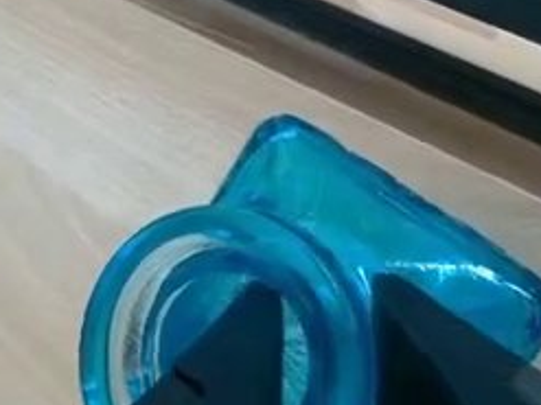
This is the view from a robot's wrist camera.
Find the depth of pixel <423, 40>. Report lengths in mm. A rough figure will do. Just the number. 372
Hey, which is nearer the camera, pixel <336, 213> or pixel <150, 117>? pixel <336, 213>
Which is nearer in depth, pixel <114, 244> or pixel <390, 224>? pixel <390, 224>
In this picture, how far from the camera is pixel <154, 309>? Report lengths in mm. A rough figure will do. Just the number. 118
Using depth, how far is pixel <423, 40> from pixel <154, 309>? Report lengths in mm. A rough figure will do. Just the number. 292
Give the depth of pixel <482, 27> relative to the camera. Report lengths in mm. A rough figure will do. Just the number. 365
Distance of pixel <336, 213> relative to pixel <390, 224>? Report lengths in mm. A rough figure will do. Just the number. 11
